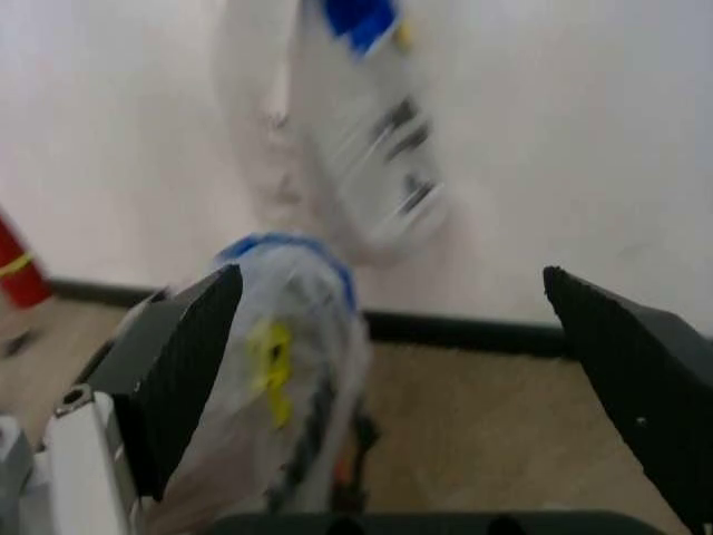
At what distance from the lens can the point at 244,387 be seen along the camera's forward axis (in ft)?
1.020

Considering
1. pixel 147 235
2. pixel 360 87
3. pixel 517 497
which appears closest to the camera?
pixel 360 87

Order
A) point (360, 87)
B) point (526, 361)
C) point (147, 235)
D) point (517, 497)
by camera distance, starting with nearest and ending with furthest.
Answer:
point (360, 87)
point (517, 497)
point (526, 361)
point (147, 235)

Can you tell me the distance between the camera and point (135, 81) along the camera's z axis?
0.495m

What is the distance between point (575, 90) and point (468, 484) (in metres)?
0.365

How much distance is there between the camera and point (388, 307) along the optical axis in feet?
1.919

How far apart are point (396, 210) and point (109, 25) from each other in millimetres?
410

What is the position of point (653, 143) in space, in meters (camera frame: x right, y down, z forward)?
(0.307, -0.097, 0.363)

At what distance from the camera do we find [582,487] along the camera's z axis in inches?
17.17

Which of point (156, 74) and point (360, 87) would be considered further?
point (156, 74)

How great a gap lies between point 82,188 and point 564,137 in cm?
75.8

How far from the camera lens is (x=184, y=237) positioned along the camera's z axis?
0.633 metres

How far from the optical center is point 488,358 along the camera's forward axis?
562 mm

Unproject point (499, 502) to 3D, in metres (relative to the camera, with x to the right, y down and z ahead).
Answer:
(0.184, 0.216, 0.447)

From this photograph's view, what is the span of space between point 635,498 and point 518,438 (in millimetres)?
131

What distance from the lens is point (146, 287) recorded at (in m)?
0.744

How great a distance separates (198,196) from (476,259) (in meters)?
0.427

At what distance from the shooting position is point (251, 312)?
328 millimetres

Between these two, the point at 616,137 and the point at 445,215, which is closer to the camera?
the point at 616,137

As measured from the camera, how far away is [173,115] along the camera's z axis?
0.505 meters

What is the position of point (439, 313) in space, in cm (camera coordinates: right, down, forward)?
(13.5, 5.0, 56.0)

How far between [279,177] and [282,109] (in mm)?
73
